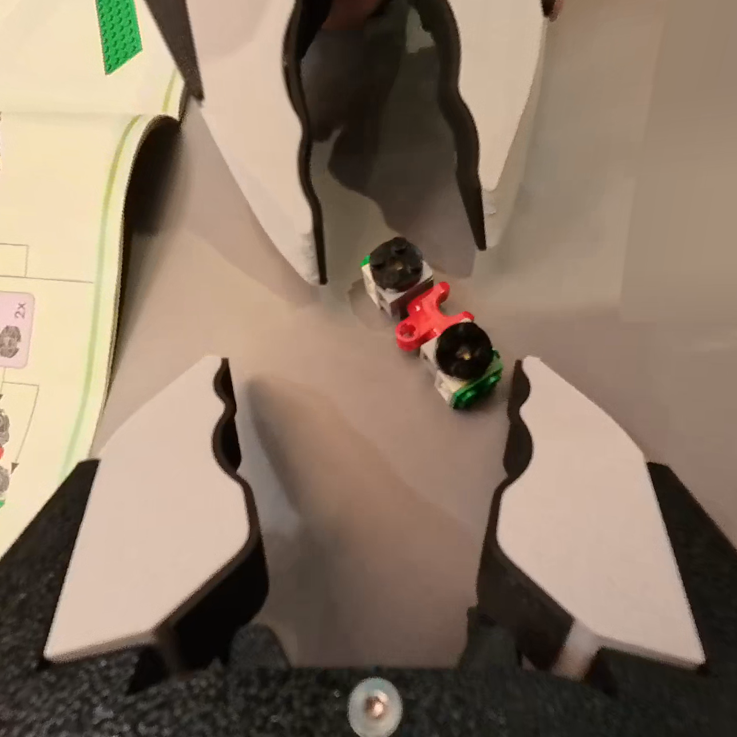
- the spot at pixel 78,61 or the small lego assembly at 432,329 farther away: the spot at pixel 78,61
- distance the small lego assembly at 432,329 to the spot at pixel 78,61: 195 mm
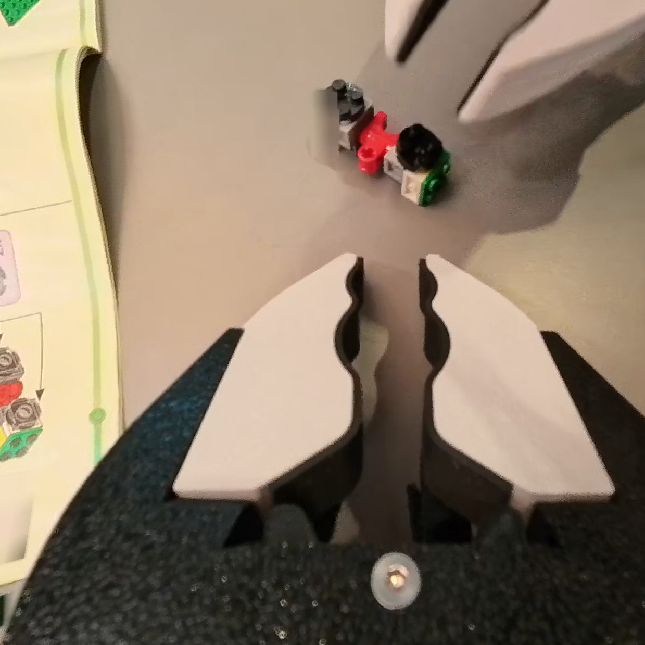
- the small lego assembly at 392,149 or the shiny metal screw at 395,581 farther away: the small lego assembly
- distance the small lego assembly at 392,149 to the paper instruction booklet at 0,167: 139 mm
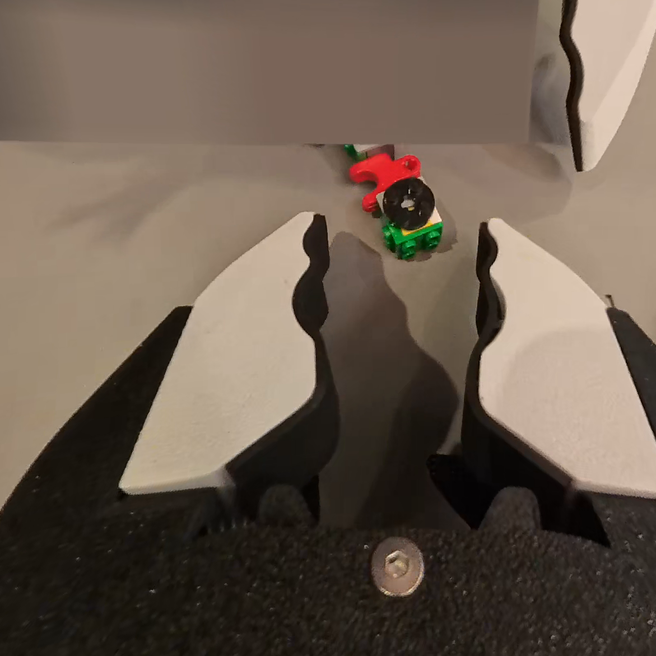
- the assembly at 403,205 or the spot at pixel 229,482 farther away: the assembly at 403,205
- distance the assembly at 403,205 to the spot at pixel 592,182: 73 mm
